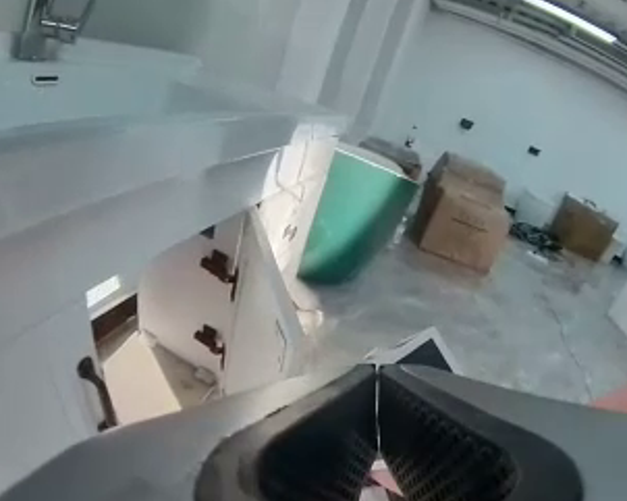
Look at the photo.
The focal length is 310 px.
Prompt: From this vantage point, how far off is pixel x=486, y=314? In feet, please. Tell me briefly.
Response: The range from the camera to pixel x=486, y=314 is 5.3ft.

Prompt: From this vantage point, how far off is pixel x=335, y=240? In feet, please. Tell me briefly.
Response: The range from the camera to pixel x=335, y=240 is 4.1ft.

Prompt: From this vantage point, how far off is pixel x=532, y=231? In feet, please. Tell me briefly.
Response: The range from the camera to pixel x=532, y=231 is 10.2ft.

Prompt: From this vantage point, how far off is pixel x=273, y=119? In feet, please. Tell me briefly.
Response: The range from the camera to pixel x=273, y=119 is 1.2ft.

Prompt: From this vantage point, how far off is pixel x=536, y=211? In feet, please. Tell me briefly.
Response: The range from the camera to pixel x=536, y=211 is 11.3ft.

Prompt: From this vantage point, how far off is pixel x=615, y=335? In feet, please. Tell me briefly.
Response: The range from the camera to pixel x=615, y=335 is 5.4ft.

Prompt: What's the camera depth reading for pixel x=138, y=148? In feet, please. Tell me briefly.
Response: The estimated depth of pixel x=138, y=148 from the camera is 0.7ft.

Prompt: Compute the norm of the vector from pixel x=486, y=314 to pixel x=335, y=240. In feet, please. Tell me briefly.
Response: The 3D distance between pixel x=486, y=314 and pixel x=335, y=240 comes to 3.4ft.

